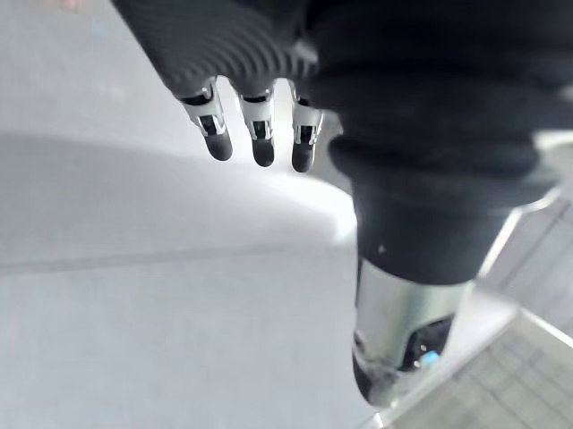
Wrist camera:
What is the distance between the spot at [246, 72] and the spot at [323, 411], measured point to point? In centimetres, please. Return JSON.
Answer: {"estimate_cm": 67.6}
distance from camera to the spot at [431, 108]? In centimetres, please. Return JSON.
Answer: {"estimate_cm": 4.8}
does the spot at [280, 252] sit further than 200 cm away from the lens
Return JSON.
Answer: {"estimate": false}
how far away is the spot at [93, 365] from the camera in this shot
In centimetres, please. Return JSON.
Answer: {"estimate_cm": 50.6}
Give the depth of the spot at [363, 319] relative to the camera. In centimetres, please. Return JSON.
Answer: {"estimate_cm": 7.8}
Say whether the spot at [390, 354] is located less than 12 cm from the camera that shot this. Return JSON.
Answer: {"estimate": true}
